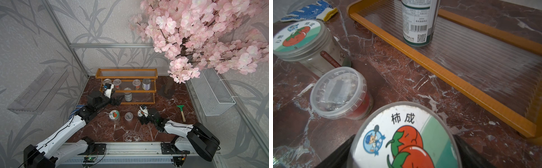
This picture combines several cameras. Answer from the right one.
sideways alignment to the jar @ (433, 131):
right 2 centimetres
